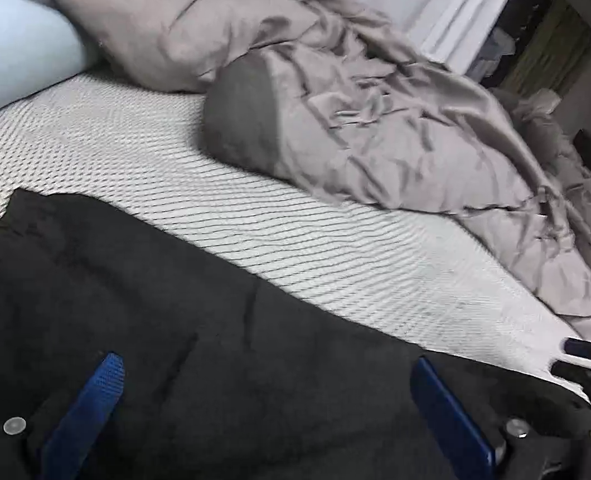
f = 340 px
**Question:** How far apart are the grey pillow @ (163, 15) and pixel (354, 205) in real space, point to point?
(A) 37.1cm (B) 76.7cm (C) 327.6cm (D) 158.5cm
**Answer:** (A) 37.1cm

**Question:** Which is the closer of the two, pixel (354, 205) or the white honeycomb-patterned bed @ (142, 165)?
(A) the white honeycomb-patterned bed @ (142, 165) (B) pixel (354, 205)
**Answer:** (A) the white honeycomb-patterned bed @ (142, 165)

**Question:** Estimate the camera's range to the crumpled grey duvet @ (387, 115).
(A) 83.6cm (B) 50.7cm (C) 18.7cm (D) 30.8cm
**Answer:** (B) 50.7cm

